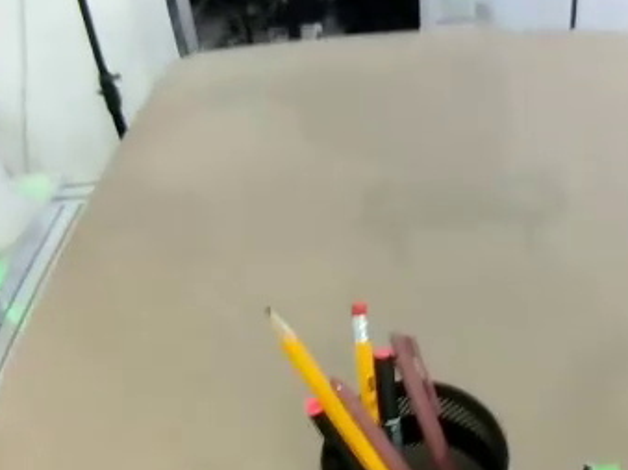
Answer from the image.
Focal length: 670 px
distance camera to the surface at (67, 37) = 171cm
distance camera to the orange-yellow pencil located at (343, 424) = 28cm
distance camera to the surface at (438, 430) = 29cm
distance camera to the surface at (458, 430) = 31cm
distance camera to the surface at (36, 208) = 88cm
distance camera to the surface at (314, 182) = 60cm
